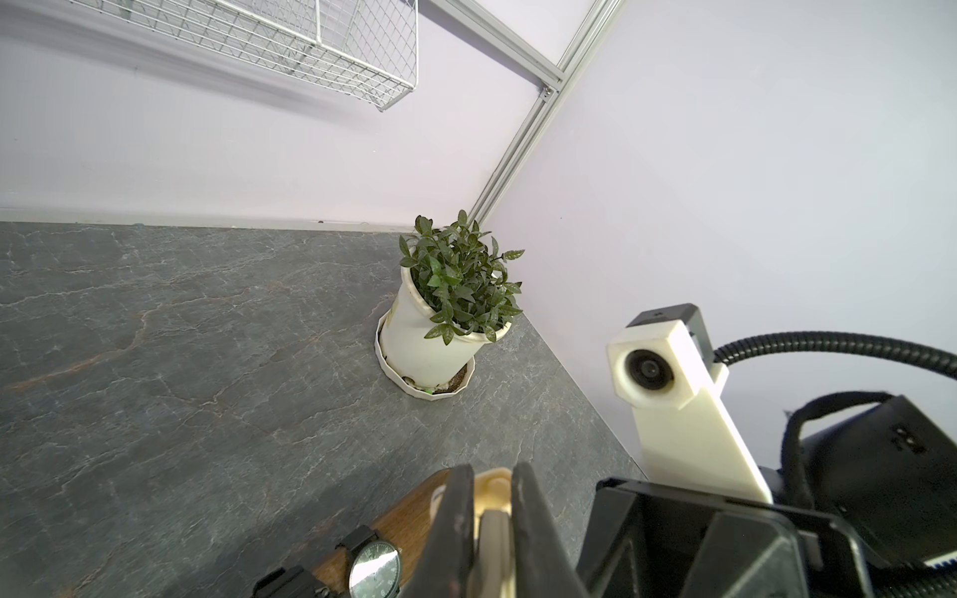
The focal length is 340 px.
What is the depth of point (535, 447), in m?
0.539
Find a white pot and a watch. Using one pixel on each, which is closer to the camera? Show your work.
White pot: pixel (423, 360), depth: about 44.6 cm
Watch: pixel (374, 553), depth: about 25.5 cm
Comparison: 25.5 < 44.6
Closer: watch
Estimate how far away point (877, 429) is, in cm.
14.3
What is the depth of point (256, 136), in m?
0.470
